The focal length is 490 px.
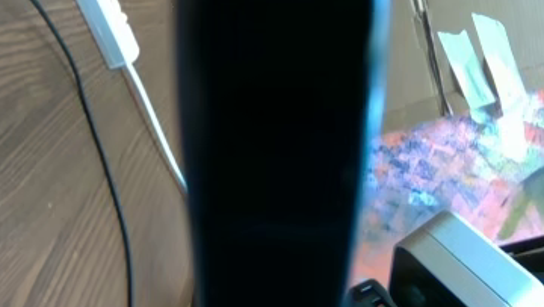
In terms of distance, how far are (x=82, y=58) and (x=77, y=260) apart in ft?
0.71

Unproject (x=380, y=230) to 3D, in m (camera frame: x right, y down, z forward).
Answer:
(0.249, 0.177, 1.141)

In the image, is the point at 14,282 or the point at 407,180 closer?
the point at 14,282

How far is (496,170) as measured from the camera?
106.7cm

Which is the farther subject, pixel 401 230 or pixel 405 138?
pixel 401 230

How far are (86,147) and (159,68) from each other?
28.7 cm

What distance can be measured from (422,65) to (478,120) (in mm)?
173

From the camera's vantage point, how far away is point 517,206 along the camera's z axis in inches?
43.38

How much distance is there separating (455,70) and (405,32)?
0.13 metres

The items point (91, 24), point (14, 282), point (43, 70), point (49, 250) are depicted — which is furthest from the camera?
point (91, 24)

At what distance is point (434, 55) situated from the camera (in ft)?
3.17

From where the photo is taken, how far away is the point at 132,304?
0.46 m

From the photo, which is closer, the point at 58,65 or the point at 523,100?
the point at 58,65

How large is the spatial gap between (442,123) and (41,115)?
826mm

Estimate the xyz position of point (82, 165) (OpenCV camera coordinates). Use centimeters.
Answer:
(-17.4, 1.1, 45.0)

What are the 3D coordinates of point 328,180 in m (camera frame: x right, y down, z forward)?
(0.006, 0.003, 0.052)

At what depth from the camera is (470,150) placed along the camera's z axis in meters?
1.05

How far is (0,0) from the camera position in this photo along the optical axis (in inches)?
15.65

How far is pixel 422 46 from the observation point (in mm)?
959

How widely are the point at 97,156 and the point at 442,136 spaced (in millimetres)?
772

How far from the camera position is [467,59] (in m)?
0.97

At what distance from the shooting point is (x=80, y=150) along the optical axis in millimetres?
454

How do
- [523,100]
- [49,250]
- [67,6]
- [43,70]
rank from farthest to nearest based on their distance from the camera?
[523,100] > [67,6] > [43,70] > [49,250]
